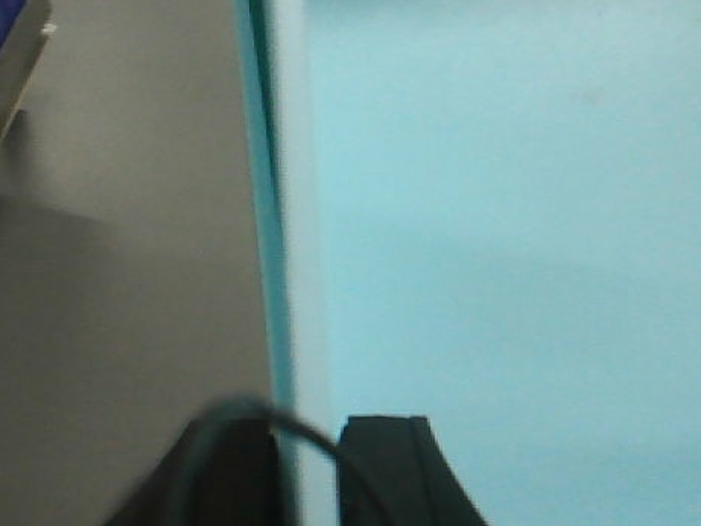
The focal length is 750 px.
Q: What's the depth to the spot at (300, 210)?
1) 12.6 cm 2) 26.5 cm
A: 1)
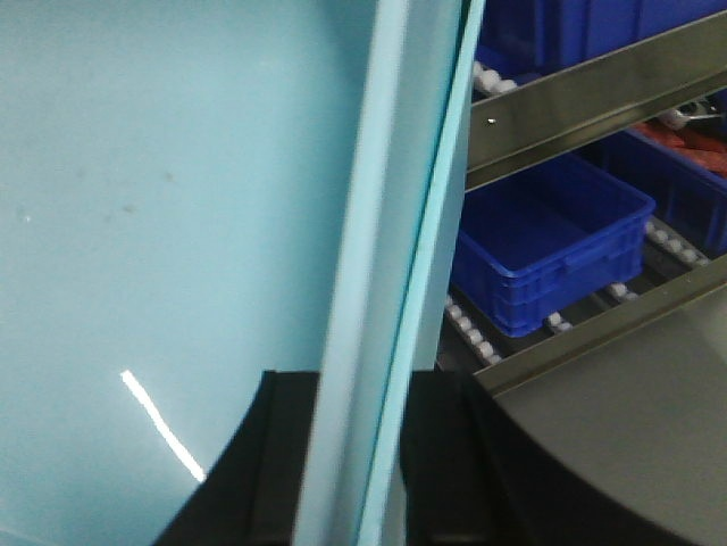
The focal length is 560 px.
Q: What's the depth to the rail @ (578, 84)?
1) 60.8 cm 2) 638.5 cm 3) 291.5 cm 4) 133.1 cm
A: 1)
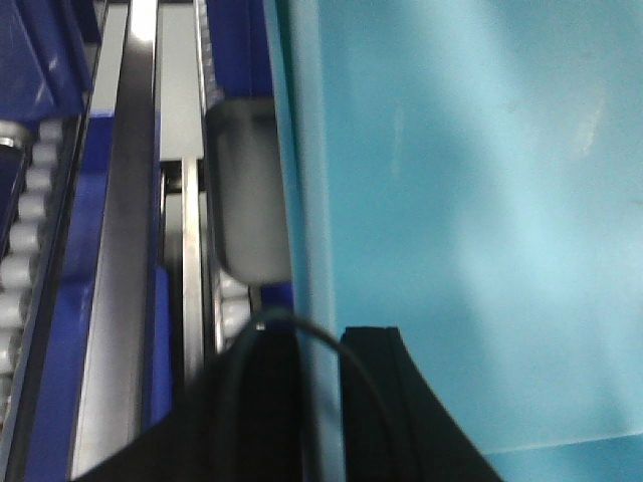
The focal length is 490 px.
Q: What's the depth to the pale blue bin @ (472, 200)?
1) 31.0 cm 2) 13.2 cm 3) 8.6 cm 4) 20.2 cm
A: 4)
